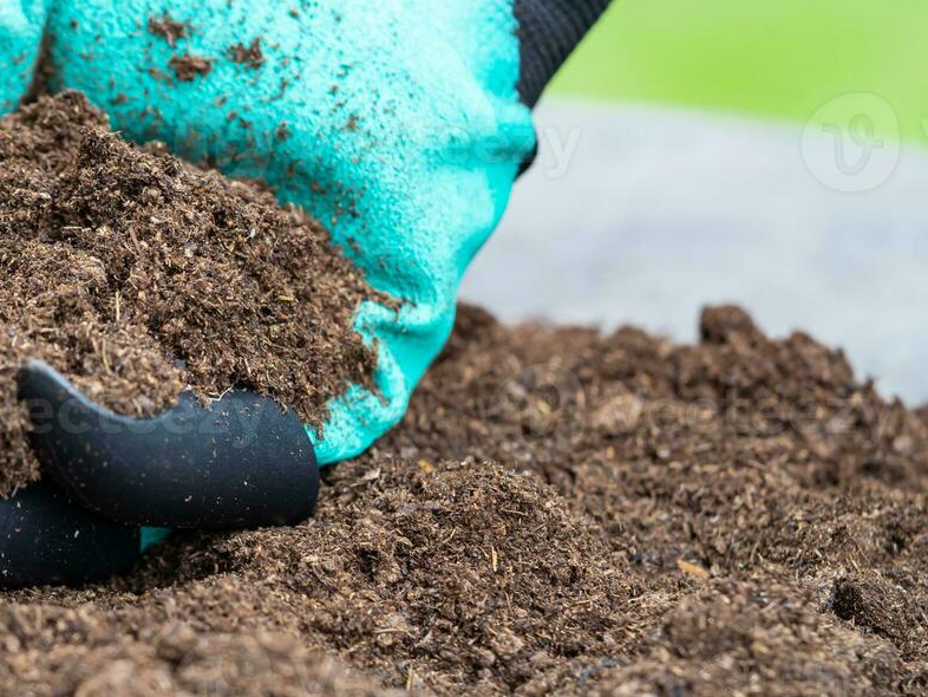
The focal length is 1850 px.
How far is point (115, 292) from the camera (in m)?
0.361
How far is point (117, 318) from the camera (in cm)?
35.6
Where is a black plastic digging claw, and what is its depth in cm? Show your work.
Position in the image: (174, 458)
Edge pixels: (31, 434), (319, 482)
Size in pixels = √((319 − 31)² + (482 − 434)²) = 292 px
Real size ≈ 5.5 cm
Distance from the camera = focal length × real size / size in pixels = 1850 × 5.5 / 292 = 34.8 cm
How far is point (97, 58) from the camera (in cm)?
41.4
